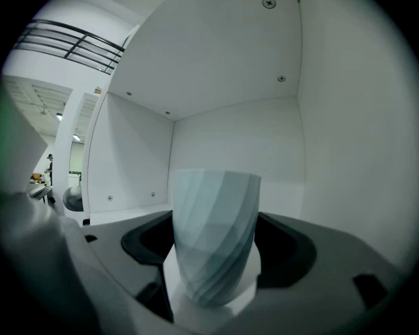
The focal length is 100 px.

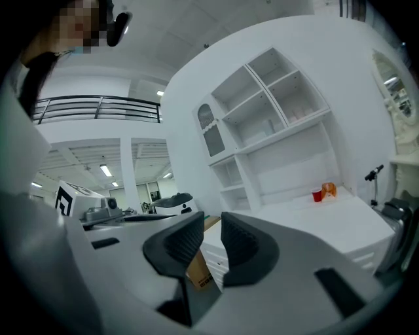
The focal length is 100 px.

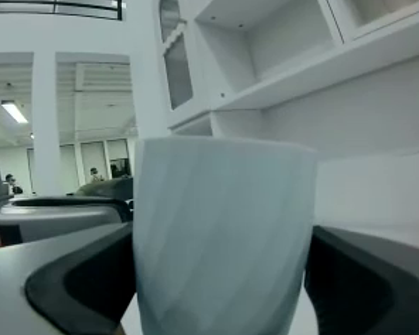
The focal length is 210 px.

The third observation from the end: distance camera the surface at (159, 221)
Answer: 6.3 centimetres
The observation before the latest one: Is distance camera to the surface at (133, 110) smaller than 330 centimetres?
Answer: Yes
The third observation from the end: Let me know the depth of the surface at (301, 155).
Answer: 15.3 centimetres
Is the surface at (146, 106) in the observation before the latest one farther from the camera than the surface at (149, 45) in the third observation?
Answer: Yes
